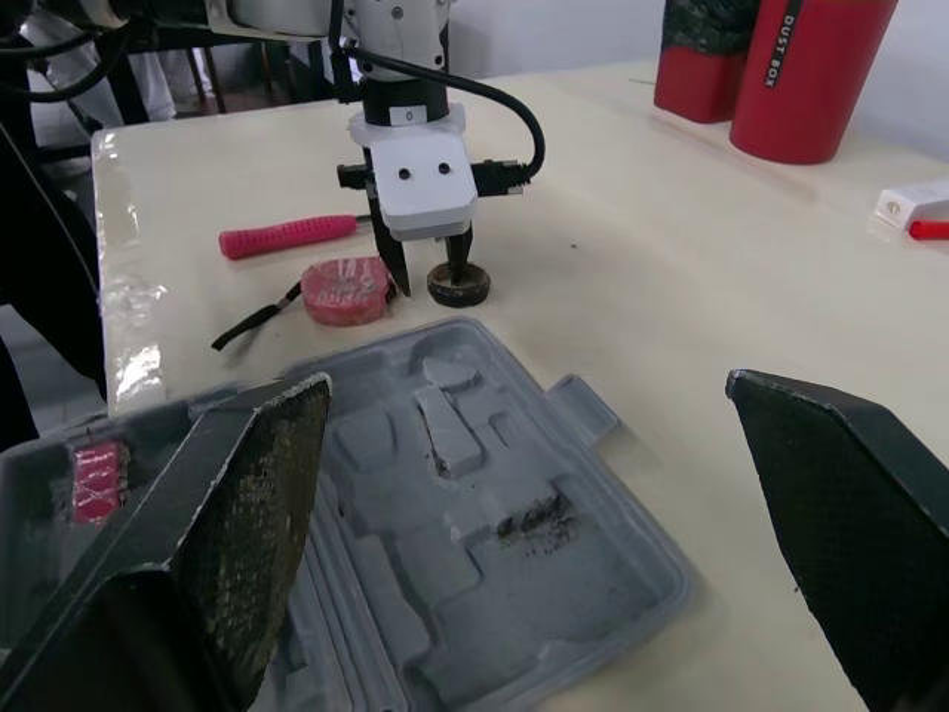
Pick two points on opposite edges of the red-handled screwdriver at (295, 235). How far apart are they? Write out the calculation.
Physical size ≈ 10.3 cm
Edges: (220, 247), (357, 226)
Size in pixels = √((357 - 220)² + (247 - 226)²) = 139 px
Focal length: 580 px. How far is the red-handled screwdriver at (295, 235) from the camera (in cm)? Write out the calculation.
Depth = focal length × physical size / size in pixels = 580 × 10.3 / 139 = 43.0 cm
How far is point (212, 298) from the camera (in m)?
0.39
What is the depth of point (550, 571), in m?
0.23
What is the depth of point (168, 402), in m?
0.29
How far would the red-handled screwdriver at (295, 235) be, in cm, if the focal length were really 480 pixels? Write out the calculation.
Depth = focal length × physical size / size in pixels = 480 × 10.3 / 139 = 35.6 cm
